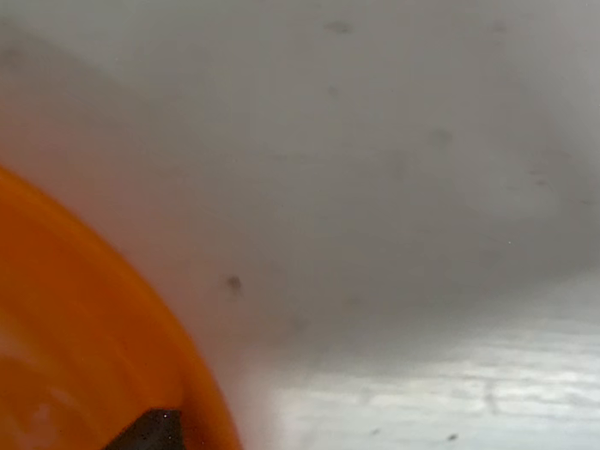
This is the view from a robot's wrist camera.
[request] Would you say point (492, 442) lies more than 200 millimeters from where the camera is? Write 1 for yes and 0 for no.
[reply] 0
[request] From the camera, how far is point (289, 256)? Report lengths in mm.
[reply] 114 millimeters
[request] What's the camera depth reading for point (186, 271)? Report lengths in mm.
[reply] 116 millimeters
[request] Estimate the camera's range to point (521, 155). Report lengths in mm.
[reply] 105 millimeters
